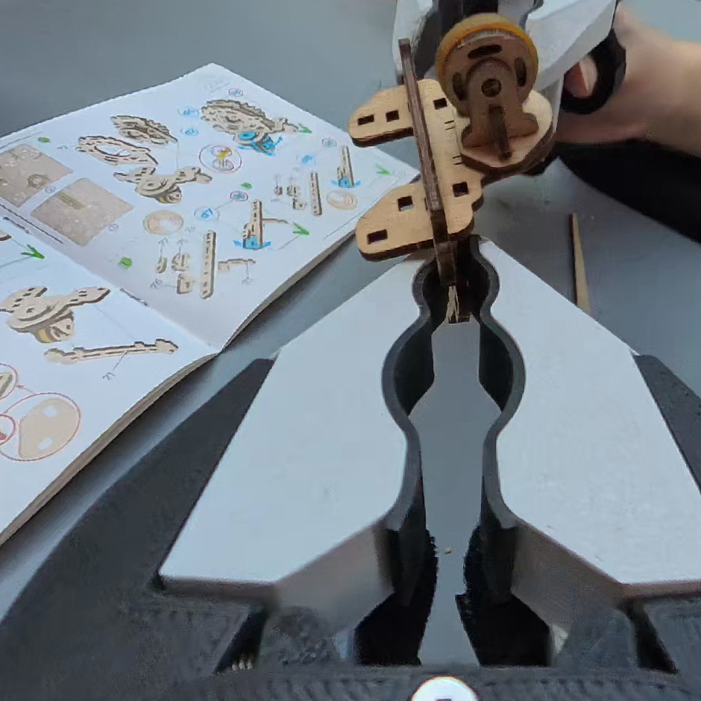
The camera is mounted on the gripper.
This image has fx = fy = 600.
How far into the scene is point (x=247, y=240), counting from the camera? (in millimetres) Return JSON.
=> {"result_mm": 264}
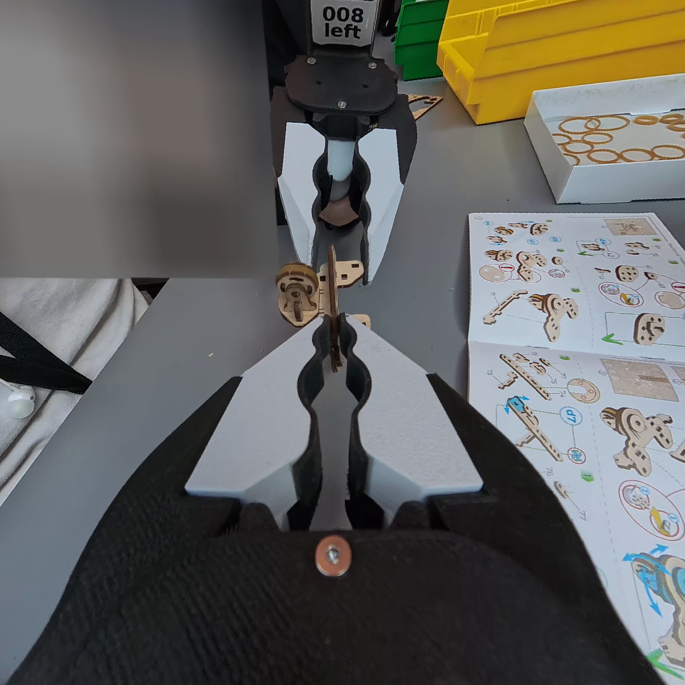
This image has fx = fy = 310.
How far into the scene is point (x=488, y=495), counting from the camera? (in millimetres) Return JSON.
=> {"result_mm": 63}
